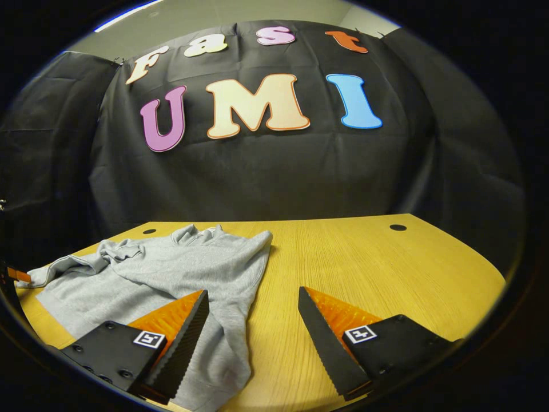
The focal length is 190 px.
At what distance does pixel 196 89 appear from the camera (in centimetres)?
55.8

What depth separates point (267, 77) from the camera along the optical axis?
54.2 cm

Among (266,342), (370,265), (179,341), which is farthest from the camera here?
(370,265)

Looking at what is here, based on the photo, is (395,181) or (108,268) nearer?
(108,268)

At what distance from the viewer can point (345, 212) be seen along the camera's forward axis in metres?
0.632

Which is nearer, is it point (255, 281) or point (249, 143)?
point (255, 281)

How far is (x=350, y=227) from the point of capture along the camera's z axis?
52.1 cm

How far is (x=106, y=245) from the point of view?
333 millimetres

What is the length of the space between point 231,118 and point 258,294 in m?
0.629

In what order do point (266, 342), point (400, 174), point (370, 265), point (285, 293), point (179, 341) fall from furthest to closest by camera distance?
point (400, 174) → point (370, 265) → point (285, 293) → point (266, 342) → point (179, 341)

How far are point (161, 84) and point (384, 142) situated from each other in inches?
40.06

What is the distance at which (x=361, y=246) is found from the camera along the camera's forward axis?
15.33 inches

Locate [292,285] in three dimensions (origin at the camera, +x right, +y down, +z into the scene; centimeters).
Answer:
(3.3, 14.7, 27.2)

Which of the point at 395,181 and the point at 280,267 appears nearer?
the point at 280,267

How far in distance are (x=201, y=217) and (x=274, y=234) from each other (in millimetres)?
334

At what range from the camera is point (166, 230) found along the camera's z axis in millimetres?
576

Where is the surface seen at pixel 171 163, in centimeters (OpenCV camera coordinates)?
(-40.8, -20.1, 63.5)

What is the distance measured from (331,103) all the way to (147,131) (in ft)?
2.562

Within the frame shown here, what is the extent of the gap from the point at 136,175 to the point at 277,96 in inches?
28.40

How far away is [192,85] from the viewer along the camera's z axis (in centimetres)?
55.4

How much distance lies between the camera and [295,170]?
24.08 inches

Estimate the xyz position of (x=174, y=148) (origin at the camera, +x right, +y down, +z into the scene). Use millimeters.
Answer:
(-396, -269, 621)

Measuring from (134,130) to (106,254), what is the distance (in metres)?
0.692
